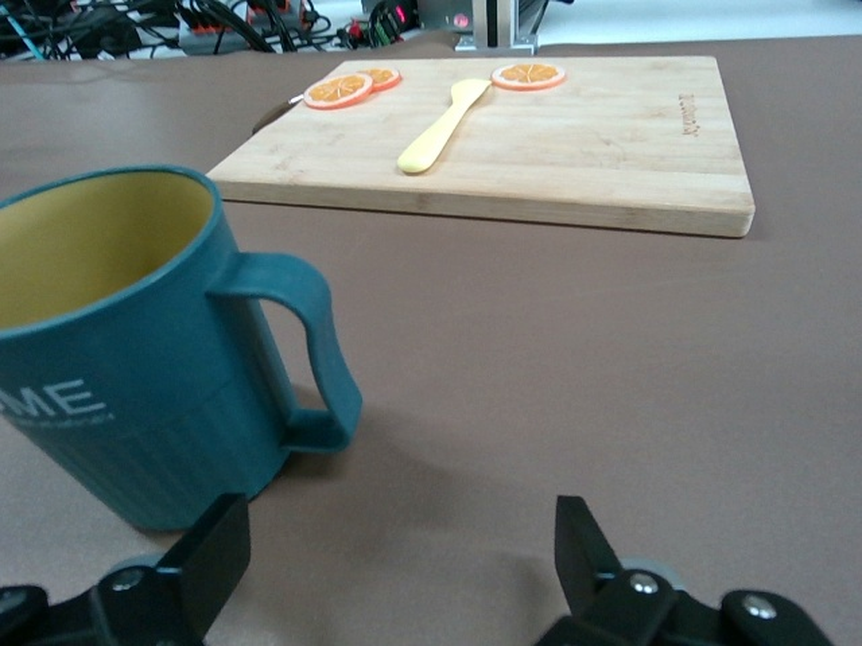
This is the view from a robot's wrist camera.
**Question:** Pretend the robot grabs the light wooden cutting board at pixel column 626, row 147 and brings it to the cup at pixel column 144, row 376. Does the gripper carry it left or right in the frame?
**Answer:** left

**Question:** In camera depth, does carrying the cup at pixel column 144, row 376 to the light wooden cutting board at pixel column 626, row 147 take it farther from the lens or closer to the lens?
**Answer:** farther

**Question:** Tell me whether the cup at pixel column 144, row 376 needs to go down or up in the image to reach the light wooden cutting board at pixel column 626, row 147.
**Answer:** up

